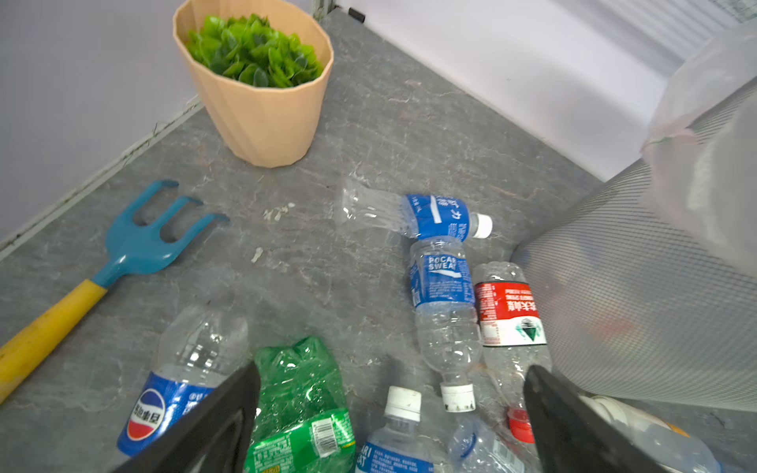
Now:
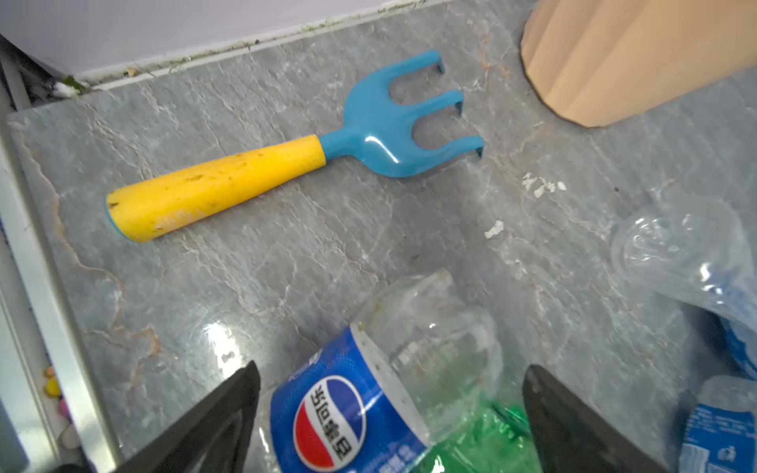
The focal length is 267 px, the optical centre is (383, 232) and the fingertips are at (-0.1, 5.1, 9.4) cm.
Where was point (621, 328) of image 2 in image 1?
[361, 258]
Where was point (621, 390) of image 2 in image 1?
[374, 289]
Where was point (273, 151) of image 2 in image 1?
[56, 307]
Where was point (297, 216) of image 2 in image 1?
[106, 332]
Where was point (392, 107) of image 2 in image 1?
[141, 229]
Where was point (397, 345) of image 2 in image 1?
[179, 351]
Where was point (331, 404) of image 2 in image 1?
[144, 405]
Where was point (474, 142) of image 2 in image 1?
[205, 220]
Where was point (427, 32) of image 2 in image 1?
[154, 166]
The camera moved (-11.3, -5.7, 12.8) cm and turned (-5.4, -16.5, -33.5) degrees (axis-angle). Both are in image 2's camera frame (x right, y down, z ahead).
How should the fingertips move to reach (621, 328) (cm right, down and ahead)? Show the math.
In image 1: (361, 258)
Lens distortion: small
Without the rotation = (361, 258) rotated by (5.4, 16.5, 33.5) degrees = (431, 240)
Shift in x = 431 - 621 = -190 px
Pixels from centre = 431 - 383 = 48 px
Depth = (focal length * move right - pixels from centre * move ahead) / shift = (267 * (-11.3) - 48 * 12.8) / (-190) = (-3017.1 - 614.4) / (-190) = -3631.5 / (-190) = 19.1 cm
Right of the camera ≈ 17.1 cm
Down from the camera ≈ 6.5 cm
From the fingertips = (right, down, depth) - fingertips = (17.1, 6.5, 19.1) - (-0.1, 5.1, 9.4) = (17.2, 1.4, 9.7) cm
Between the fingers? no
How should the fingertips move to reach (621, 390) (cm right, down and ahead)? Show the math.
In image 1: (374, 289)
Lens distortion: small
Without the rotation = (374, 289) rotated by (5.4, 16.5, 33.5) degrees = (424, 273)
Shift in x = 424 - 621 = -197 px
Pixels from centre = 424 - 383 = 41 px
Depth = (focal length * move right - pixels from centre * move ahead) / shift = (267 * (-11.3) - 41 * 12.8) / (-197) = (-3017.1 - 524.8) / (-197) = -3541.9 / (-197) = 18.0 cm
Right of the camera ≈ 16.2 cm
Down from the camera ≈ 10.0 cm
From the fingertips = (right, down, depth) - fingertips = (16.2, 10.0, 18.0) - (-0.1, 5.1, 9.4) = (16.3, 4.9, 8.6) cm
Between the fingers? no
